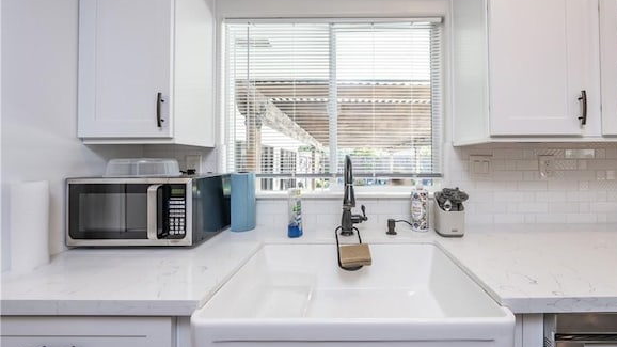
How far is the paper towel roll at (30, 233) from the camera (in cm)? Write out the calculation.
Opposite edges: (30, 181), (29, 272)
Physical span ≈ 29.9 cm
Span in the image = sqrt((30 - 29)^2 + (272 - 181)^2) = 91 px
Focal length ≈ 280 px
Distance = focal length * physical span / span in the image = 280 * 29.9 / 91 = 92.0 cm
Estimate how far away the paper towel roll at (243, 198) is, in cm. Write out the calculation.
Opposite edges: (243, 172), (243, 231)
Physical span ≈ 29.7 cm
Span in the image = 231 - 172 = 59 px
Distance = focal length * physical span / span in the image = 280 * 29.7 / 59 = 140.9 cm
